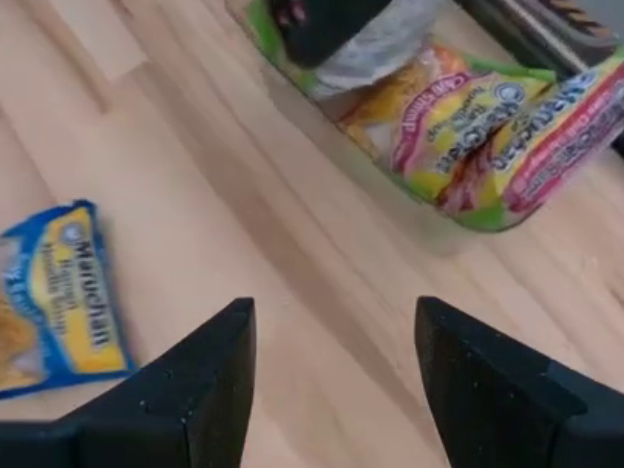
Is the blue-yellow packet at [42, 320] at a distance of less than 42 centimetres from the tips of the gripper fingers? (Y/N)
Y
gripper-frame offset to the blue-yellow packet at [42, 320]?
18.7 centimetres left, 12.7 centimetres down and 21.0 centimetres forward
